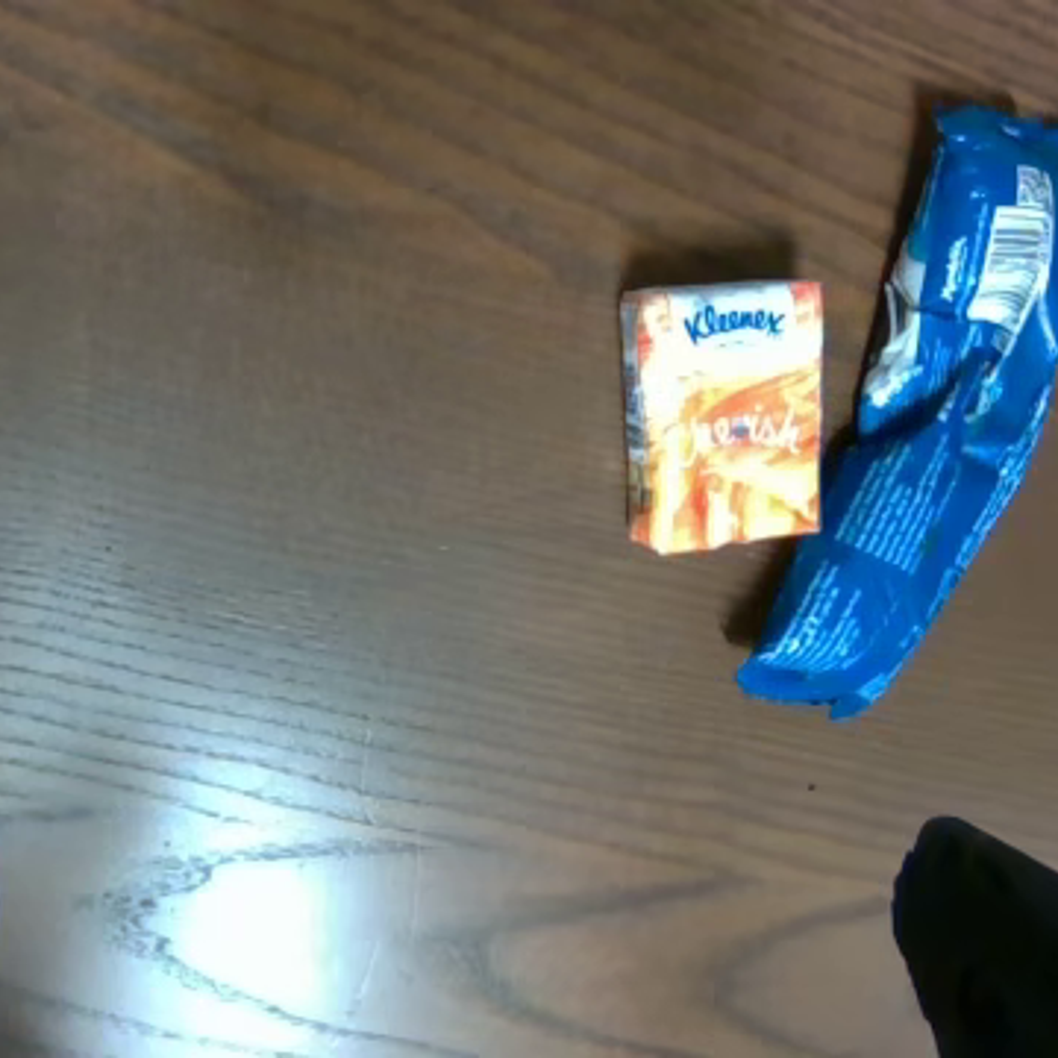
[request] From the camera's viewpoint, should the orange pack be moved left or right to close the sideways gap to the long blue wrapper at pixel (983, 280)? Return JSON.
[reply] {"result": "right"}
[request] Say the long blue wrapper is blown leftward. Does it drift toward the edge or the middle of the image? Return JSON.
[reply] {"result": "the middle"}
